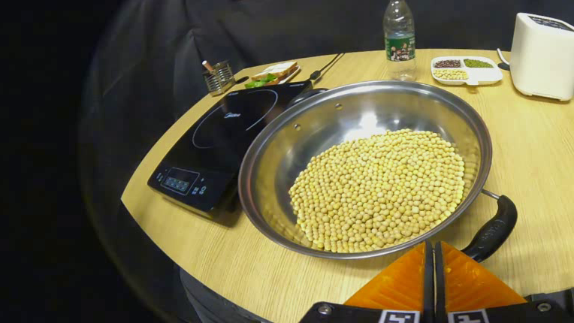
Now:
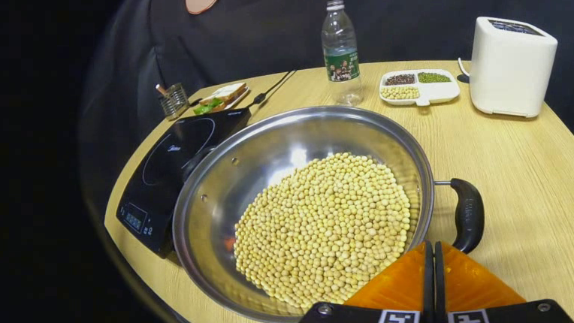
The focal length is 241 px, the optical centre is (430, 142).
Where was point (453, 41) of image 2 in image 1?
[492, 34]
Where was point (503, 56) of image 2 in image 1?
[541, 48]
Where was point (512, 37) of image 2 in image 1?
[549, 31]
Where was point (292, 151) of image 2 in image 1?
[362, 116]
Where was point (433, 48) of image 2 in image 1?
[473, 39]
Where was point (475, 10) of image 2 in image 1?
[512, 7]
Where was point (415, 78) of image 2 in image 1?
[461, 63]
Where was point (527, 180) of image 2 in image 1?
[562, 149]
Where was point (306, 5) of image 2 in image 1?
out of view
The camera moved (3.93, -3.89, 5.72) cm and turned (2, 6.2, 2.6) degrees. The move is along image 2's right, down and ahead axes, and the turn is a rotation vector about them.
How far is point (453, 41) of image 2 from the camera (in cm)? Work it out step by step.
In image 1: (492, 34)
Lens distortion: too large to triangulate
Depth by eye ≈ 69.1 cm
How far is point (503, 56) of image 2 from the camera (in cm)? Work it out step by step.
In image 1: (541, 48)
Lens distortion: too large to triangulate
Depth by eye ≈ 33.5 cm
